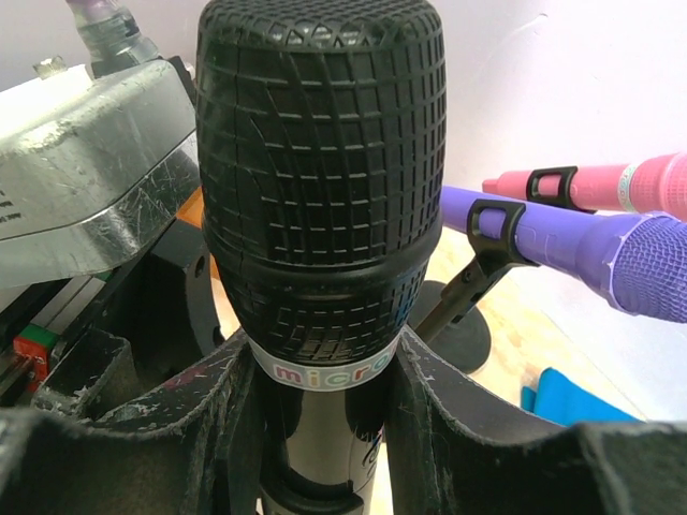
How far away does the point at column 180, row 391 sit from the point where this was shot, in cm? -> Approximately 8.6 centimeters.
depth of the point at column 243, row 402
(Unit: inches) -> The point at column 243, row 402 sits about 3.6 inches away.
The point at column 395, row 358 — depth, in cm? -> The point at column 395, row 358 sits about 10.8 centimeters away.
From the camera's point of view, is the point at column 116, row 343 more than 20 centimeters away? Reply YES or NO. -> NO
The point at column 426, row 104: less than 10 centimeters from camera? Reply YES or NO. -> YES
